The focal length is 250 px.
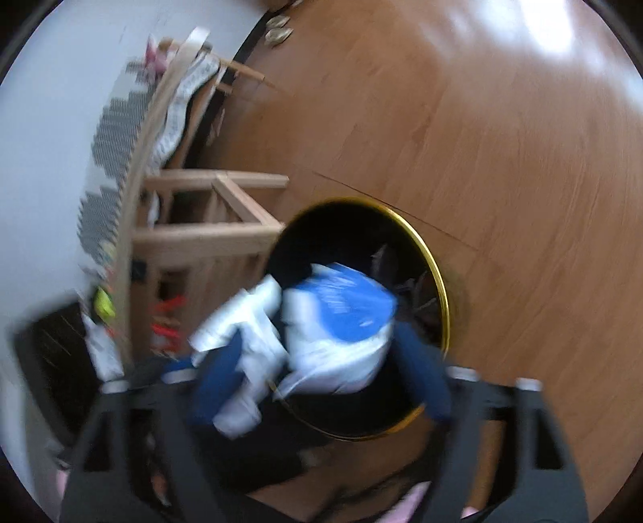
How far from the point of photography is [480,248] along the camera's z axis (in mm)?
371

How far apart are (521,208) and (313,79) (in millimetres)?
828

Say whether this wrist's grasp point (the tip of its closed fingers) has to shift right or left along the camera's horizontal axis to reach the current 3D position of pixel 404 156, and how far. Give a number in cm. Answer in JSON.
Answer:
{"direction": "right", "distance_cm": 17.9}

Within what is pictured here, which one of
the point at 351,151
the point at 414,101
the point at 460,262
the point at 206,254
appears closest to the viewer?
the point at 206,254

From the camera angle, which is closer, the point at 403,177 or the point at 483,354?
the point at 483,354

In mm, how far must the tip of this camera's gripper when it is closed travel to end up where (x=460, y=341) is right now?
358

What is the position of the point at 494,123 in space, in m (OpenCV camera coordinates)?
(0.341, -0.279, 0.343)

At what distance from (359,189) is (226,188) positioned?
0.32 metres

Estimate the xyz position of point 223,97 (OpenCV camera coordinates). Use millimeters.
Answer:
(-729, -1212, 1396)

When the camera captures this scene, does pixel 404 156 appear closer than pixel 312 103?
Yes

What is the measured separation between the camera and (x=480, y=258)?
0.37m

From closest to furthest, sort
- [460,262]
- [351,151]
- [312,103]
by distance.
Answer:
[460,262], [351,151], [312,103]

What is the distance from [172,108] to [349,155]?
0.93 m

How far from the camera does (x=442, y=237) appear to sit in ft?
1.39

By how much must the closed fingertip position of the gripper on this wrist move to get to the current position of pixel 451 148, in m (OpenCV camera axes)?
(0.259, -0.271, 0.284)

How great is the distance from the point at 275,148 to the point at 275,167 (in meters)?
0.09

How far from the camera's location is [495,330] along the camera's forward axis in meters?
0.33

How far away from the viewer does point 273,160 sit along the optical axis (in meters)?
0.84

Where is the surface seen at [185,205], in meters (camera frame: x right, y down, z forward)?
(-0.956, -0.401, 1.484)

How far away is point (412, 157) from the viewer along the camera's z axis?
1.556ft

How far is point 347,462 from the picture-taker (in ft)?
1.64

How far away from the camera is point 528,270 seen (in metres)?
0.30

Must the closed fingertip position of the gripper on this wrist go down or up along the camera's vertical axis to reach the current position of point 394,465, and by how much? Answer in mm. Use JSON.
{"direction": "down", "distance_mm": 441}

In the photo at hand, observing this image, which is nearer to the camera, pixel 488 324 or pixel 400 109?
pixel 488 324

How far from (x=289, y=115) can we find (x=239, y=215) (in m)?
0.58

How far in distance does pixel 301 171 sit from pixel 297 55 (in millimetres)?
724

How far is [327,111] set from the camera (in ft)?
2.20
